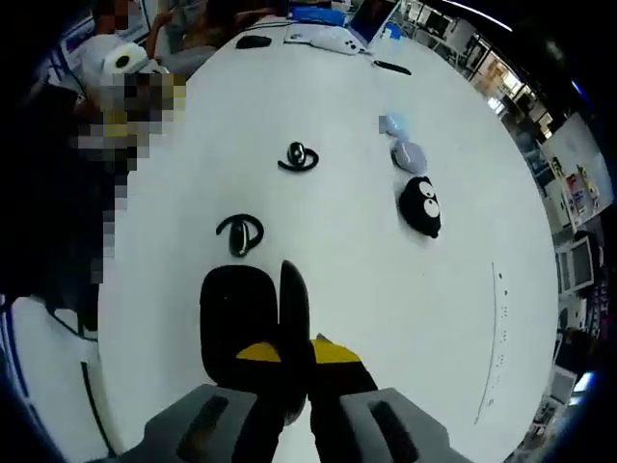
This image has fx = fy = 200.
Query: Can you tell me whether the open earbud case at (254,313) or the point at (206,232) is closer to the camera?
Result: open earbud case at (254,313)
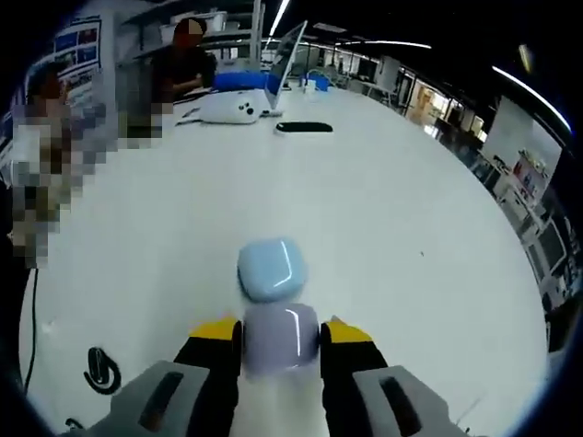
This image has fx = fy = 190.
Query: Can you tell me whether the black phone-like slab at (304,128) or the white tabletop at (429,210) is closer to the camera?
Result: white tabletop
